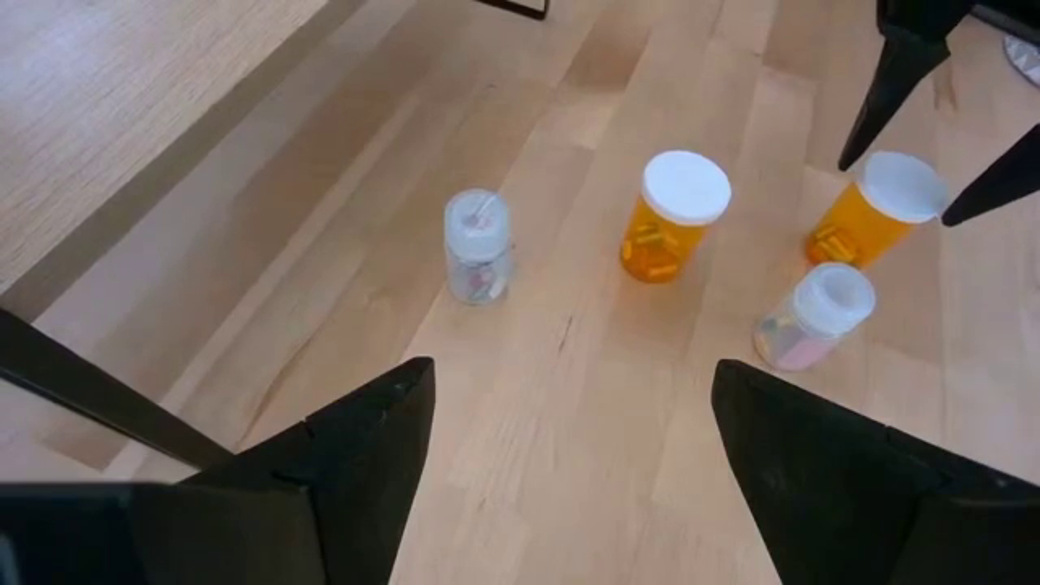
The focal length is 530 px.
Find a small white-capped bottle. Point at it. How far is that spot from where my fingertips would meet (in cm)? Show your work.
Where the fingertips would meet: at (572, 390), depth ≈ 11.0 cm
Small white-capped bottle: at (829, 306), depth ≈ 24.9 cm
Forward = object depth − fingertip depth = 24.9 − 11.0 = 13.9 cm
Right of the fingertips ≈ 13.5 cm
Down from the fingertips ≈ -1.5 cm
Straight-line distance = √(forward² + right² + down²) = √(13.9² + 13.5² + (-1.5)²) = 19.4 cm
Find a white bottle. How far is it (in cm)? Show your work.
Position in the image: (475, 212)
Edge pixels: (445, 247), (509, 244)
Size in the image = √((509 − 445)² + (247 − 244)²) = 64 px
Real size ≈ 3.1 cm
Depth = focal length × real size ÷ size in the image = 530 × 3.1 ÷ 64 = 25.7 cm
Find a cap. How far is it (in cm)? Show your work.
Position in the image: (684, 179)
Edge pixels: (644, 188), (730, 188)
Size in the image = 730 − 644 = 86 px
Real size ≈ 4.5 cm
Depth = focal length × real size ÷ size in the image = 530 × 4.5 ÷ 86 = 27.7 cm
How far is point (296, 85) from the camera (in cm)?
37.4
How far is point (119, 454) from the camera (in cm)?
24.0
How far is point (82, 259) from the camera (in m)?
0.133
